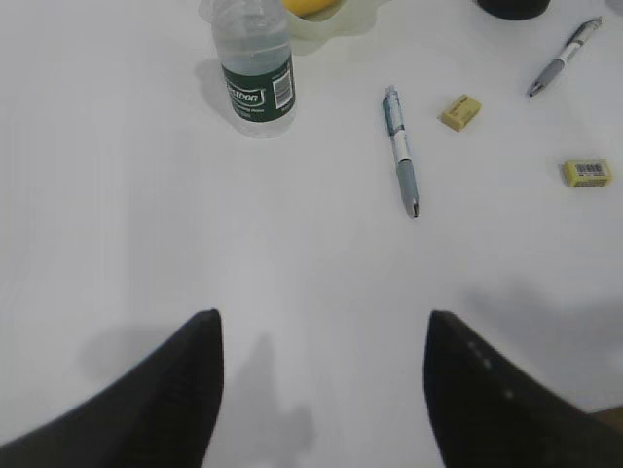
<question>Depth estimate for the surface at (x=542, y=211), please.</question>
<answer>approx. 15.1 in</answer>
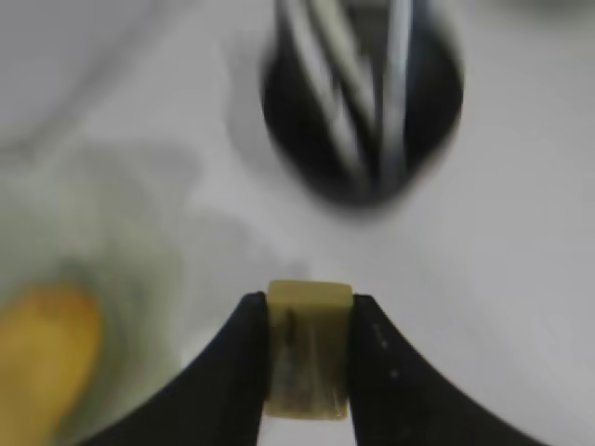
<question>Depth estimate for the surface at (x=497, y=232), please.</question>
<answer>approx. 11.0 in</answer>
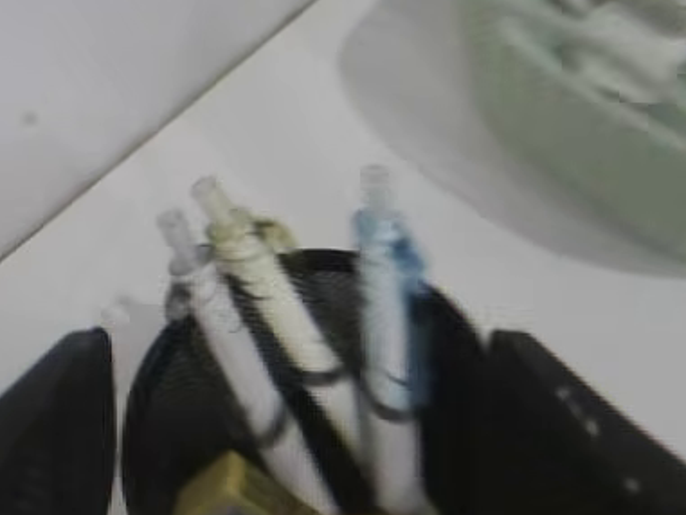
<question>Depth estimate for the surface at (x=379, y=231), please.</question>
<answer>approx. 7.1 in</answer>
